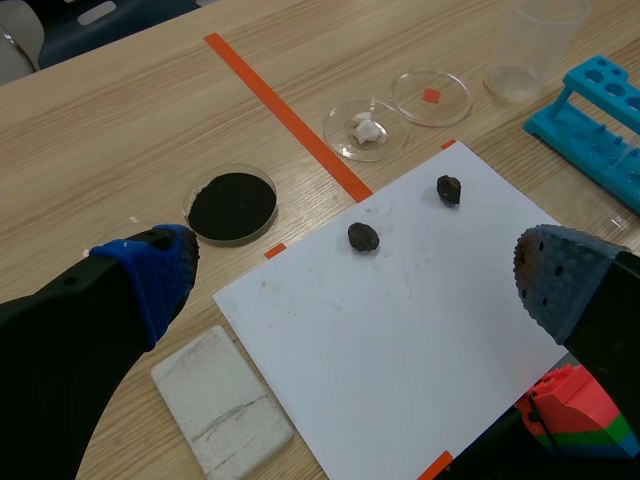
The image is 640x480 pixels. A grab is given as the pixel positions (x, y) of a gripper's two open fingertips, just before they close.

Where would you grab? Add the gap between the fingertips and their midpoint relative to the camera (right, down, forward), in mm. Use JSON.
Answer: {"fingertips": [[425, 176], [471, 210]], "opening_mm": 56, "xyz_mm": [119, -52, 378]}

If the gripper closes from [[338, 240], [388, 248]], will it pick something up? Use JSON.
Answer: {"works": true}

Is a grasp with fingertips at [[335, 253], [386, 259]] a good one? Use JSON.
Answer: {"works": false, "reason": "misses"}

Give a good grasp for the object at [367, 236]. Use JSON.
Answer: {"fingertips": [[359, 260], [367, 222]]}

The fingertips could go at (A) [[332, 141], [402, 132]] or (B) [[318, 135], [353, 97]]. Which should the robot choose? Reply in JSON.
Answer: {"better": "A", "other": "misses"}

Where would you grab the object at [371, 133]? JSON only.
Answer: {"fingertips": [[340, 115], [395, 144]]}

